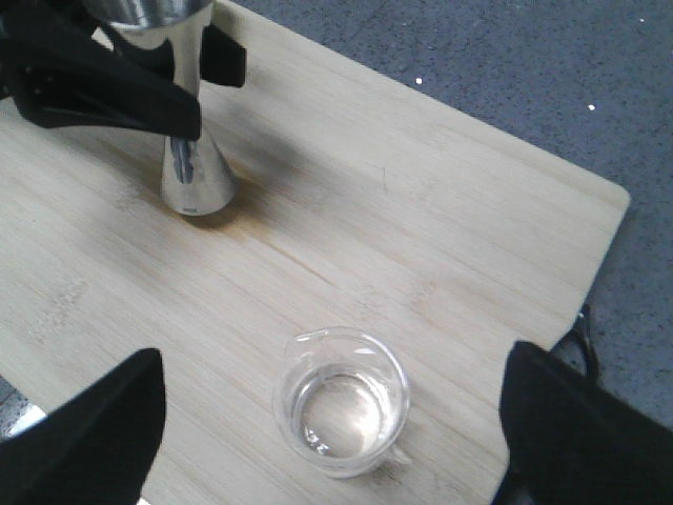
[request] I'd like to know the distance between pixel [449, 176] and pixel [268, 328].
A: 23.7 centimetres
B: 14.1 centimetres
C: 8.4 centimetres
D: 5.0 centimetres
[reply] B
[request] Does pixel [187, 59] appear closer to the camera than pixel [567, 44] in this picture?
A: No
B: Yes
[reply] B
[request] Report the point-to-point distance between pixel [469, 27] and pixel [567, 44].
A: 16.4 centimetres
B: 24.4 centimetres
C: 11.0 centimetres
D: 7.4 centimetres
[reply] D
